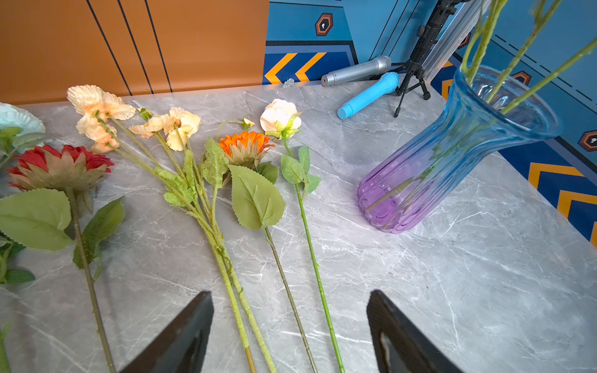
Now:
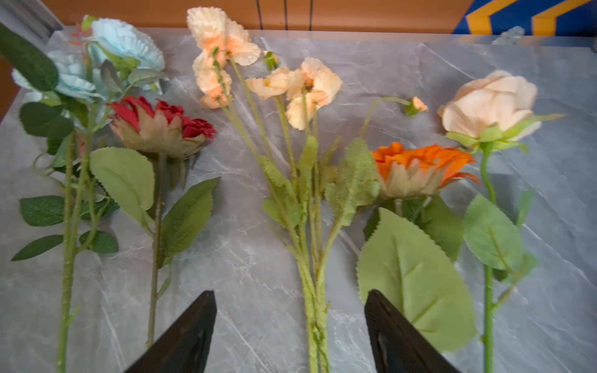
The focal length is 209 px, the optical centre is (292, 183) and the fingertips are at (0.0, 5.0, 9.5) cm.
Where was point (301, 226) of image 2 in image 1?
[194, 201]
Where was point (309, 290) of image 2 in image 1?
[209, 231]
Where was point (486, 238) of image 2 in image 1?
[291, 172]
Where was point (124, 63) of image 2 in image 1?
[3, 133]
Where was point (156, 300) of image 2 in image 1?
[93, 283]
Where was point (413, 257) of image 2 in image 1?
[252, 184]
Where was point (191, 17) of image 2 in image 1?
[71, 93]
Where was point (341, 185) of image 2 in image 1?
[210, 167]
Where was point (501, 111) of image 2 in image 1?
[280, 115]
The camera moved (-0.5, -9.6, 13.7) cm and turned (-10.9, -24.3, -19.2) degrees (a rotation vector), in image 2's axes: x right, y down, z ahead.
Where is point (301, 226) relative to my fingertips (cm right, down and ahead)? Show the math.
Match in image 1: (194, 201)
Lens distortion: small
With the camera's turn undone = (194, 201) rotated by (10.9, 24.3, 19.2) degrees = (293, 145)
Disparity in y = 145 - 226 = -81 px
Pixels from centre = 145 - 183 = -38 px
Depth = (focal length * move down - pixels from centre * move ahead) / disparity = (209 * (-9.6) - (-38) * 13.7) / (-81) = (-2006.4 - (-520.6)) / (-81) = -1485.8 / (-81) = 18.3 cm
Right of the camera: about 0.8 cm
Down from the camera: about 3.6 cm
From the fingertips = (right, down, depth) - fingertips = (0.8, 3.6, 18.3) - (0.0, 5.0, 9.5) = (0.8, -1.4, 8.8) cm
Between the fingers? no
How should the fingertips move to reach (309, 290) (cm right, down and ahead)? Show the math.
Match in image 1: (209, 231)
Lens distortion: small
With the camera's turn undone = (209, 231) rotated by (10.9, 24.3, 19.2) degrees = (297, 176)
Disparity in y = 176 - 290 = -114 px
Pixels from centre = 176 - 183 = -7 px
Depth = (focal length * move down - pixels from centre * move ahead) / disparity = (209 * (-9.6) - (-7) * 13.7) / (-114) = (-2006.4 - (-95.9)) / (-114) = -1910.5 / (-114) = 16.8 cm
Right of the camera: about 1.4 cm
Down from the camera: about 8.1 cm
From the fingertips = (right, down, depth) - fingertips = (1.4, 8.1, 16.8) - (0.0, 5.0, 9.5) = (1.4, 3.1, 7.3) cm
Between the fingers? no
